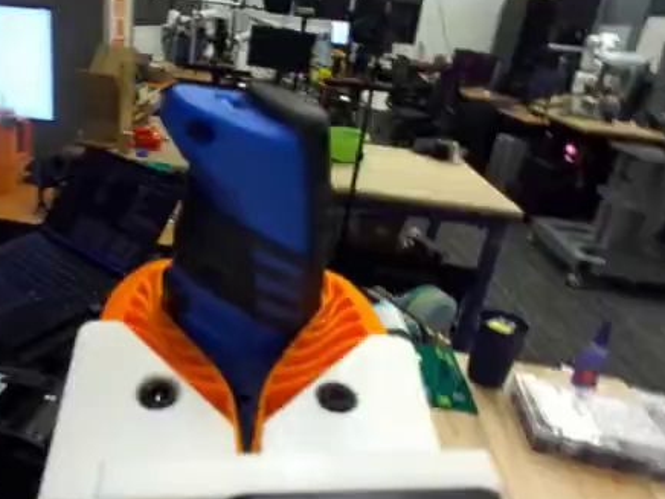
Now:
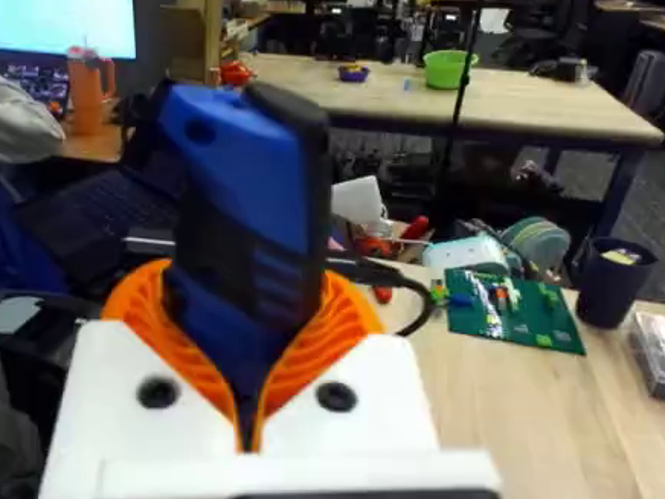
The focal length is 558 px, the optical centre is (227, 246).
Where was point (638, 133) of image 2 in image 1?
[501, 208]
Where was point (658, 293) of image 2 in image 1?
[523, 349]
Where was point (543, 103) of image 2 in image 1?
[425, 178]
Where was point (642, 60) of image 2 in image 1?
[500, 142]
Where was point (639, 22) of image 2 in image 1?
[496, 109]
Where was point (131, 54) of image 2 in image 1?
[47, 115]
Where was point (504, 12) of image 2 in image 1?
[385, 93]
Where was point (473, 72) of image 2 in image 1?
[366, 148]
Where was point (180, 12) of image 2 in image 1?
[95, 76]
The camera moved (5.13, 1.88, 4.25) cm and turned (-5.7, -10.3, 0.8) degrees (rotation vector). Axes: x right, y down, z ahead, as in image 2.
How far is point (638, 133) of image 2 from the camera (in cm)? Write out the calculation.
Match in image 1: (501, 208)
Lens distortion: small
With the camera's turn undone = (501, 208) rotated by (5.7, 10.3, -0.8) degrees = (643, 139)
Disparity in y = 139 − 133 = 6 px, too small to triangulate
Depth ≈ 186.5 cm
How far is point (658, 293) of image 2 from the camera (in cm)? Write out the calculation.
Match in image 1: (523, 349)
Lens distortion: small
With the camera's turn undone = (523, 349) rotated by (5.7, 10.3, -0.8) degrees = (662, 296)
Disparity in x = 662 − 658 = 4 px, too small to triangulate
Depth ≈ 242.7 cm
